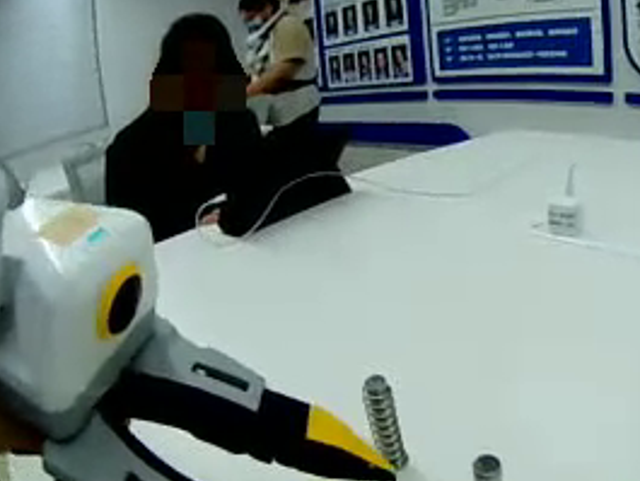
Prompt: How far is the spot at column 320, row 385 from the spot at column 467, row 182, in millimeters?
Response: approximately 542 mm

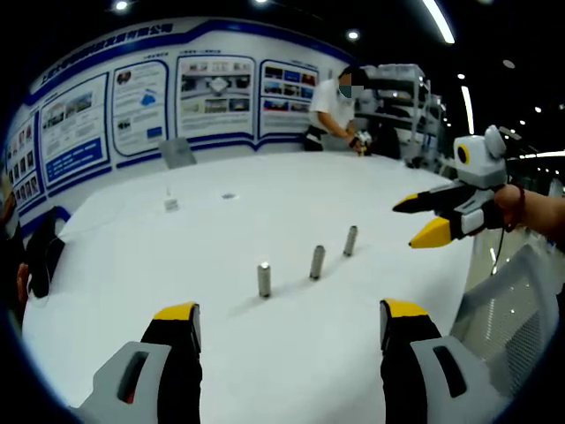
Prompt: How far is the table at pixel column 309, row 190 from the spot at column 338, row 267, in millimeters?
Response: approximately 356 mm

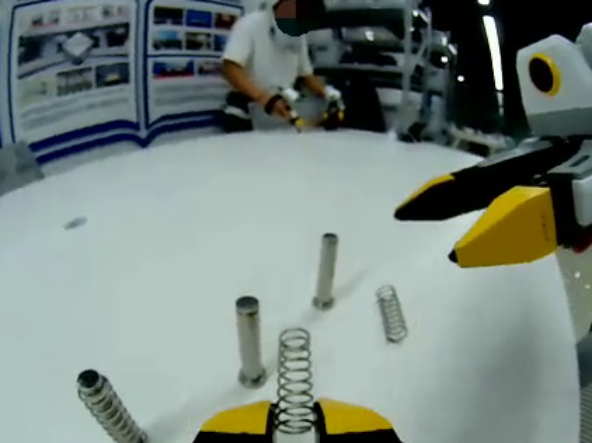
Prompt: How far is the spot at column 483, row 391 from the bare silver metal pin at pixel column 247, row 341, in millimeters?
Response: approximately 155 mm

